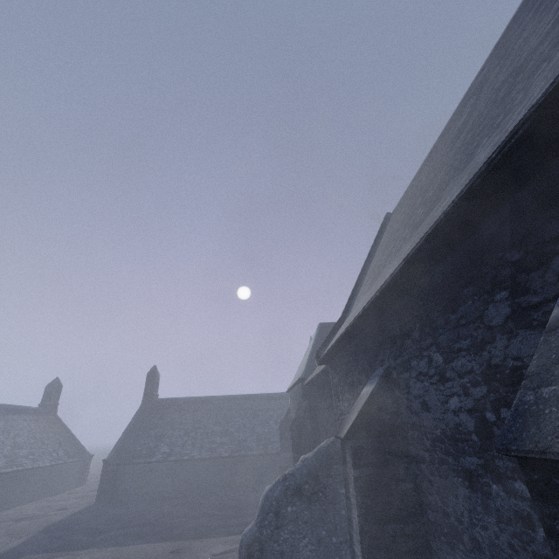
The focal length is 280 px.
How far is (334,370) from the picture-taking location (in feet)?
29.8

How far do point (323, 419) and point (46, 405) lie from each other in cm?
4324

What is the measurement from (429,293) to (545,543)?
2.67m

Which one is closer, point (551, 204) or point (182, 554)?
point (551, 204)

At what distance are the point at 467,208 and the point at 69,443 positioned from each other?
161ft

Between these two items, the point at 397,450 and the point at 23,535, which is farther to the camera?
the point at 23,535

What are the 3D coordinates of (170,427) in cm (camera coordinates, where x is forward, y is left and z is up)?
(3070, 1195, -1626)

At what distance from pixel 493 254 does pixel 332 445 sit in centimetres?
688

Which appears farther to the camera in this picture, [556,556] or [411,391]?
[411,391]

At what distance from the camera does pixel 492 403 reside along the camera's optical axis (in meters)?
3.00

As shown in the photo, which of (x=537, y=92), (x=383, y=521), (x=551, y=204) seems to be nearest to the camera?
(x=537, y=92)

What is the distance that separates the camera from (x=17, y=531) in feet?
59.6

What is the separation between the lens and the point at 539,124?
206 centimetres

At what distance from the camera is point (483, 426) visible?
3.12 meters

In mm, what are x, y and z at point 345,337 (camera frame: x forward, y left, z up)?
(6922, -1633, -1438)

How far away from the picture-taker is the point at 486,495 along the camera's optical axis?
3098 millimetres

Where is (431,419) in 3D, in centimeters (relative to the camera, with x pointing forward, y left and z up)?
(404, -220, -203)

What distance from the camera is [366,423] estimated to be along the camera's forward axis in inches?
192

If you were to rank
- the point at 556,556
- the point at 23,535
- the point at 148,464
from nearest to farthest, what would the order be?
1. the point at 556,556
2. the point at 23,535
3. the point at 148,464

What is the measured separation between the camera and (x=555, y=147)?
7.63 feet

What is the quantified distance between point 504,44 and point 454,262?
606 cm

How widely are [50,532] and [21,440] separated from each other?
1741cm

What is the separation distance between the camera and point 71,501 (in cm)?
2612
